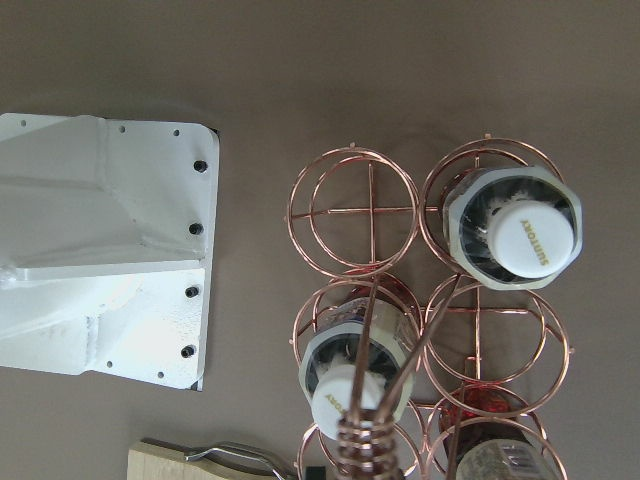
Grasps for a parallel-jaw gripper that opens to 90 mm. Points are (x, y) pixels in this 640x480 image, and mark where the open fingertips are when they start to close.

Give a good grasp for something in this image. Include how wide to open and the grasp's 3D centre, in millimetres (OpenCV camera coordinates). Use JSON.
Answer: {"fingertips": [[445, 222], [607, 241]], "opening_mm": 82, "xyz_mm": [110, -6, 253]}

